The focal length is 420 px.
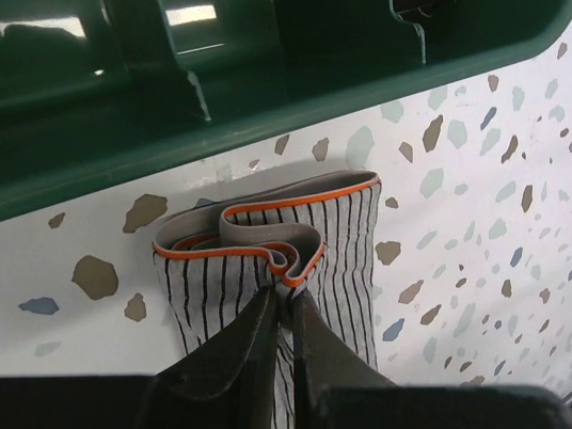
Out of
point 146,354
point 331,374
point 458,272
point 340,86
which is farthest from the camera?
point 458,272

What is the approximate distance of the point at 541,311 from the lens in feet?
1.124

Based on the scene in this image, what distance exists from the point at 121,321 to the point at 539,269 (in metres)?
0.310

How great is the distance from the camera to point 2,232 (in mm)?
142

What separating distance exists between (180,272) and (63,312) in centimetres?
5.4

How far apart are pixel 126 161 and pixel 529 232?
1.008 ft

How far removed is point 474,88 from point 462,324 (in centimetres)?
16.4

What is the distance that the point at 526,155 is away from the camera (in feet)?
0.885

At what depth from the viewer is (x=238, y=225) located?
148mm

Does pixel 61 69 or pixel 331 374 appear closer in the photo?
pixel 331 374

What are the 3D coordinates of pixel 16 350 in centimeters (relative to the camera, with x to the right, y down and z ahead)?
(-9.8, 5.0, 15.4)

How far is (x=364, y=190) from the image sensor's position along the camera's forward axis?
0.595 feet

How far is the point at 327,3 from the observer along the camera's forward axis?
0.431ft

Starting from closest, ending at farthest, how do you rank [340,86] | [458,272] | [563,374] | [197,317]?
[340,86] → [197,317] → [458,272] → [563,374]

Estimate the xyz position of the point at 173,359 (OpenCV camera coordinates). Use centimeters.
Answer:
(-2.2, 2.9, 8.3)

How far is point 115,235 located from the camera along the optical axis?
160 millimetres

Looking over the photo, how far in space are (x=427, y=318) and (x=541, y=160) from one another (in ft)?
0.448

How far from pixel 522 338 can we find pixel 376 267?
7.96 inches

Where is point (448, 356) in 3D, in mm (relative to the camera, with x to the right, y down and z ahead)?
(118, 104, 293)

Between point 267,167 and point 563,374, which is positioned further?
point 563,374

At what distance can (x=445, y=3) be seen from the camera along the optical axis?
0.147m

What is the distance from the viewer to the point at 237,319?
0.107 metres

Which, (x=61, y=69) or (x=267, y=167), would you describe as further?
(x=267, y=167)
